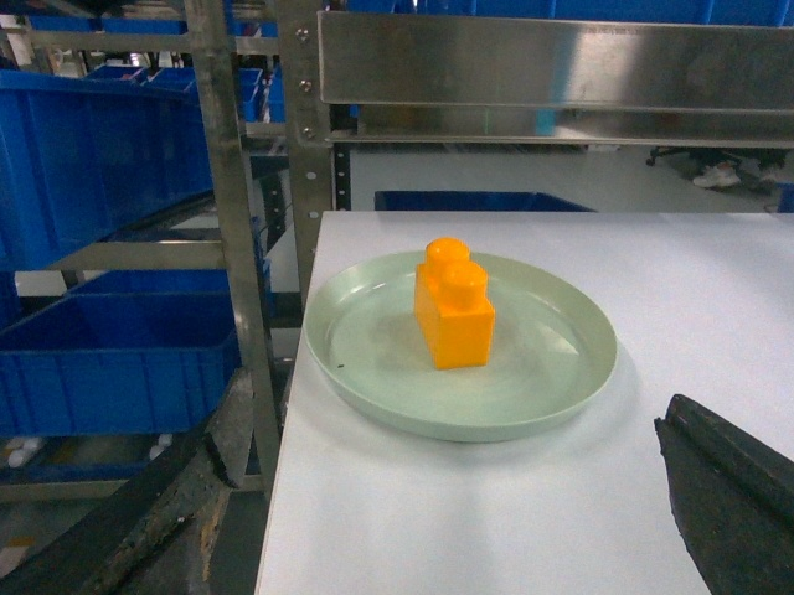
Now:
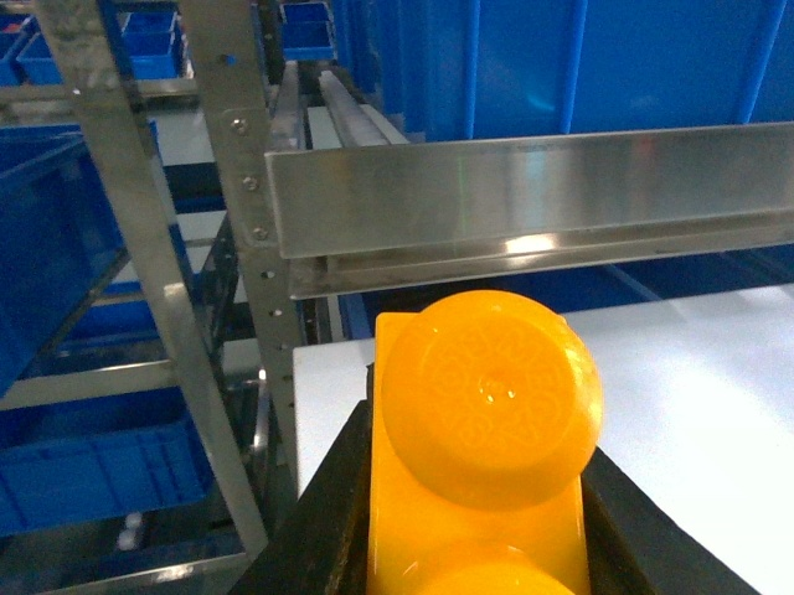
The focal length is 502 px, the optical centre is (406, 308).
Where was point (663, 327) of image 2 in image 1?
[648, 225]
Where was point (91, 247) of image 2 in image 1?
[169, 178]
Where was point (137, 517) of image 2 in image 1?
[168, 438]
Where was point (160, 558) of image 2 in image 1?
hidden
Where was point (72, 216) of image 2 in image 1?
[159, 145]
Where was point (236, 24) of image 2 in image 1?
out of view
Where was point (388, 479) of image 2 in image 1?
moved
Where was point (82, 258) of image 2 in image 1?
[161, 183]
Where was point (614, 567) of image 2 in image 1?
on the gripper
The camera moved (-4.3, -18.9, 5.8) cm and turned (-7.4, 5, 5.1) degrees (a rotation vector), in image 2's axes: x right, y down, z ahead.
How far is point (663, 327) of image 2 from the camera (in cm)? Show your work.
Same point in image 1: (648, 225)
Lens distortion: small
Without the rotation = (648, 225) rotated by (7.4, -5, -5.1) degrees = (592, 142)
Disparity in y = 142 - 327 = -185 px
Pixels from centre = 142 - 308 = -166 px
Depth = (focal length × move down - pixels from centre × move ahead) / disparity = (502 × (-18.9) - (-166) × 5.8) / (-185) = (-9487.8 - (-962.8)) / (-185) = -8525 / (-185) = 46.1 cm
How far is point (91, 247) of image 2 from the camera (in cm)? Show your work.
Same point in image 1: (169, 178)
Lens distortion: small
Without the rotation = (169, 178) rotated by (7.4, -5, -5.1) degrees = (87, 124)
Disparity in y = 124 - 247 = -123 px
Pixels from centre = 124 - 308 = -184 px
Depth = (focal length × move down - pixels from centre × move ahead) / disparity = (502 × (-18.9) - (-184) × 5.8) / (-123) = (-9487.8 - (-1067.2)) / (-123) = -8420.6 / (-123) = 68.5 cm
